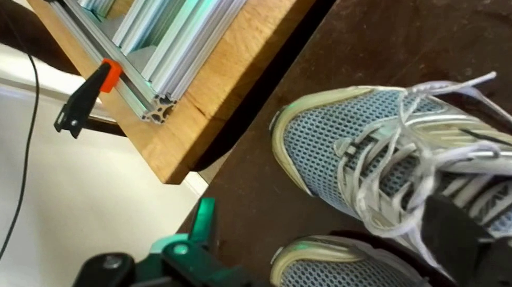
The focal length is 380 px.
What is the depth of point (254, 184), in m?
0.374
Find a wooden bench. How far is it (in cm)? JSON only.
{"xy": [238, 55], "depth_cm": 41.6}
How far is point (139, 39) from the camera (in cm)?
44.8
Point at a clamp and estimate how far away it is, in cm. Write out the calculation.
Location: (83, 96)
Edge pixels: (63, 130), (114, 61)
Size in the image = sqrt((114 - 63)**2 + (130 - 61)**2) = 86 px
Actual size ~ 10.4 cm
Distance from the camera = focal length * actual size / size in the image = 380 * 10.4 / 86 = 46.0 cm
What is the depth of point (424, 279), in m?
0.268
